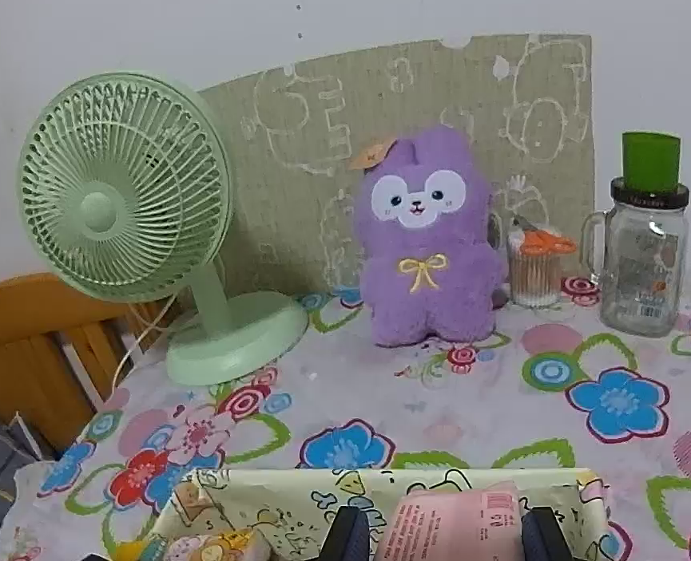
In this image, the depth of the purple plush toy at pixel 425,242 is roughly 44.3 centimetres.
In this image, the depth of point 200,323 is roughly 57.5 centimetres.
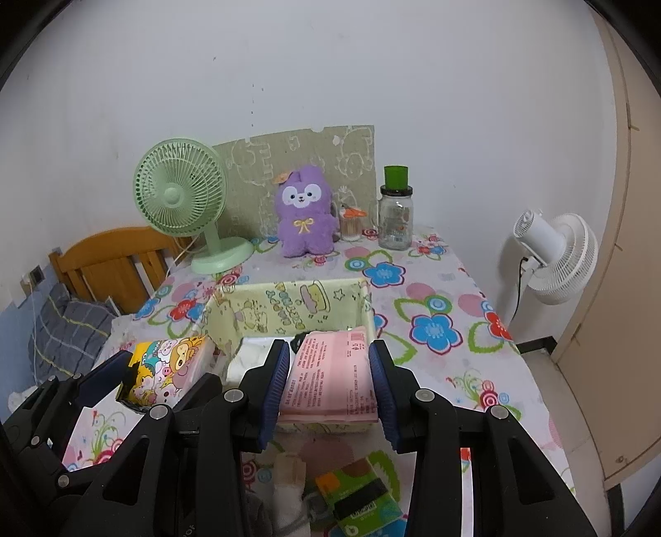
In this image, the depth of the green packet at pixel 359,496 is roughly 15.9 centimetres.
In this image, the depth of the pink tissue pack at pixel 330,379 is roughly 10.9 centimetres.
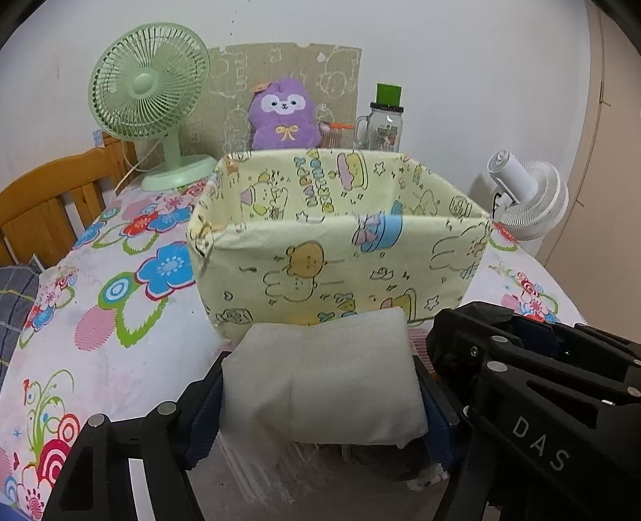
In this image, the depth of the green desk fan at pixel 151,92 is roughly 28.6 centimetres.
In this image, the depth of point 434,119 is roughly 62.5 centimetres.
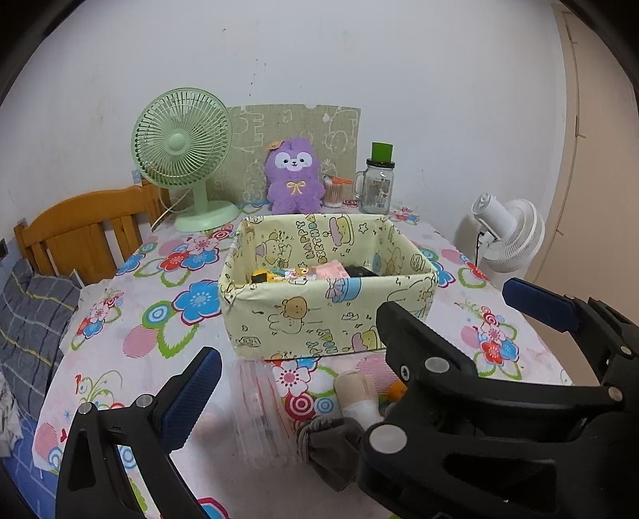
In this image, the depth of the grey sock at pixel 328,447 is roughly 13.5 centimetres.
In this image, the depth of point 503,342 is roughly 25.9 centimetres.
